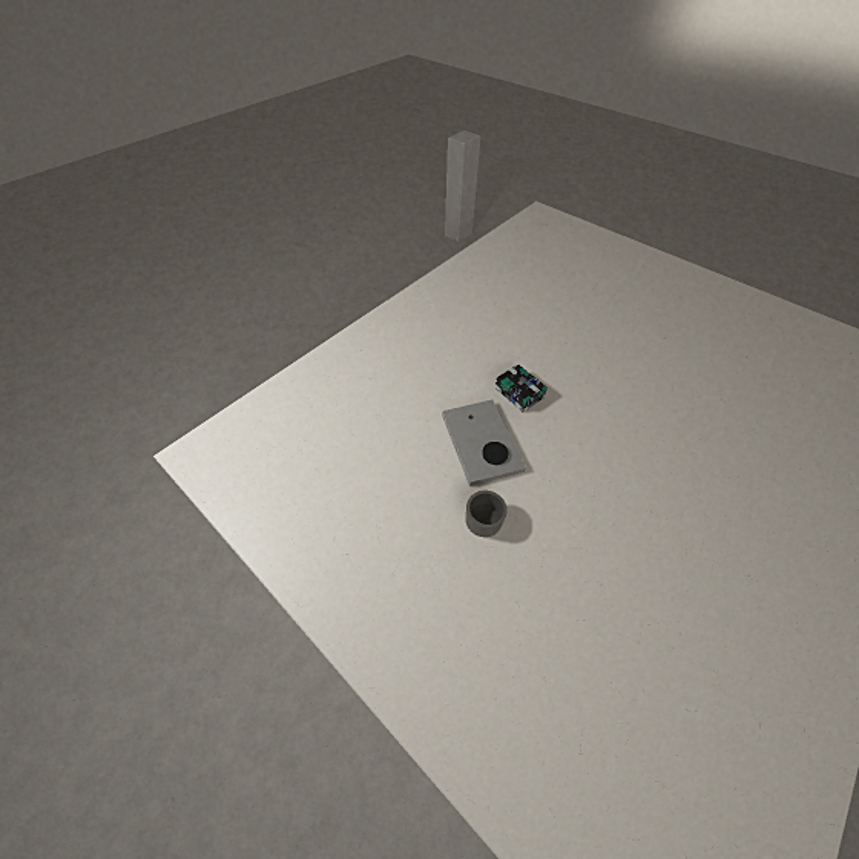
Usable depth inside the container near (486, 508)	3 cm
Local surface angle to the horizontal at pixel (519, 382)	1°
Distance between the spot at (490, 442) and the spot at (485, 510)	12 cm
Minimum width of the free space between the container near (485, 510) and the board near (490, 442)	3 cm
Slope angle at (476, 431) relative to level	0°
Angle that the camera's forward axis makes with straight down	35°
